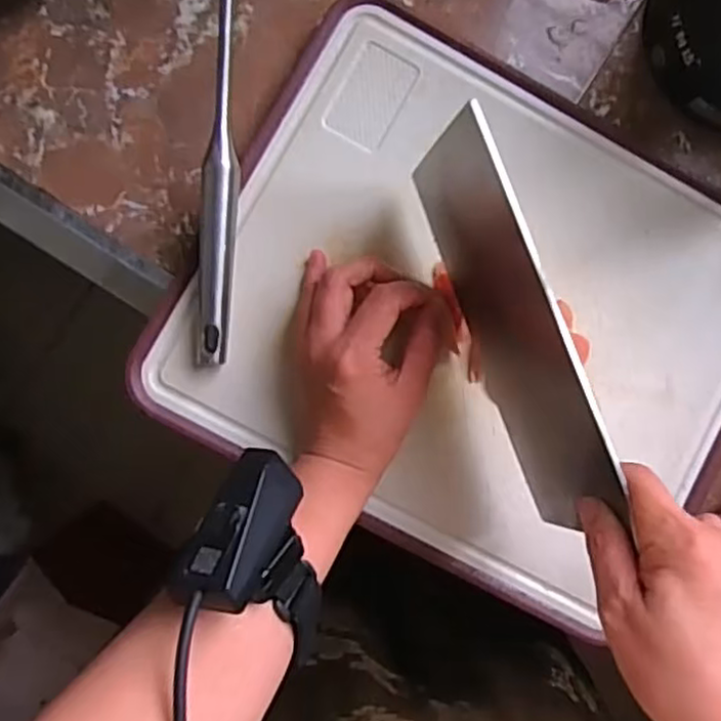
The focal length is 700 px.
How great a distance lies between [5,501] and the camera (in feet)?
3.625

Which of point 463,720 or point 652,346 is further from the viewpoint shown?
point 652,346

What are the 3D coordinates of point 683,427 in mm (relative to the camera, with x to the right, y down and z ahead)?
(214, 44, 449)

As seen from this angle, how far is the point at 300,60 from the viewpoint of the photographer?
44.2 cm

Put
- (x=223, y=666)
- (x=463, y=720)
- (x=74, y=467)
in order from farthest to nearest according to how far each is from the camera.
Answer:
(x=74, y=467) → (x=463, y=720) → (x=223, y=666)

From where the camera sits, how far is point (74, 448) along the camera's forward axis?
51.92 inches

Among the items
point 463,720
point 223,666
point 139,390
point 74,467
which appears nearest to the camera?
point 223,666

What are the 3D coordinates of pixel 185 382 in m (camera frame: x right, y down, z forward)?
(-0.105, 0.012, 0.441)

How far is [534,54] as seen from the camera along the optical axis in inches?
17.90

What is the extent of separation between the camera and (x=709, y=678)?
270mm

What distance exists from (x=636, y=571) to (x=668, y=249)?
0.776 feet

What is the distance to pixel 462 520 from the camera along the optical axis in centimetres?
44.7

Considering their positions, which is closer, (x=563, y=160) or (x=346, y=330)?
(x=346, y=330)

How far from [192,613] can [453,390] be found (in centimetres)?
21.2

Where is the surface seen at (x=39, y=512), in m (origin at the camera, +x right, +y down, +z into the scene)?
(-0.544, 0.256, 1.280)

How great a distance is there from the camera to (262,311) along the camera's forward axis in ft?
1.427

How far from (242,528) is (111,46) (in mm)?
327

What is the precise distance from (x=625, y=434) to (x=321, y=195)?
24.9 centimetres

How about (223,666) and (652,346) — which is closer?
(223,666)

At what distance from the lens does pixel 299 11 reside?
0.453m

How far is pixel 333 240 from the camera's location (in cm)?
43.9

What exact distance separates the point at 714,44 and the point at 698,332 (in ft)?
0.598

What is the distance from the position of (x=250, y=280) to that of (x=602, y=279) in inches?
8.90
